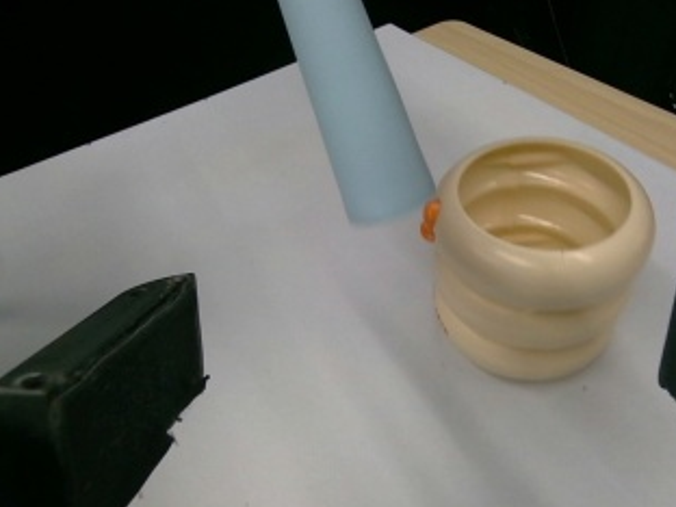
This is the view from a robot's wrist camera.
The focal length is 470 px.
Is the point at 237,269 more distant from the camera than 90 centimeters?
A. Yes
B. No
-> B
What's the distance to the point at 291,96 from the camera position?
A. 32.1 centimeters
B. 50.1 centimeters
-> B
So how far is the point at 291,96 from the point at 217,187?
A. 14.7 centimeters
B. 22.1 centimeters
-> A
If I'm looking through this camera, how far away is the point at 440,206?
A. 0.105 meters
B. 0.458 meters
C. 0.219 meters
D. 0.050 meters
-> C
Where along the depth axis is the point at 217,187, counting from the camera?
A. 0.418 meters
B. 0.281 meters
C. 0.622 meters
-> A
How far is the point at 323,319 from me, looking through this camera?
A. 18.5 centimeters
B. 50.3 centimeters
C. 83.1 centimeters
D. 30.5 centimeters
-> D
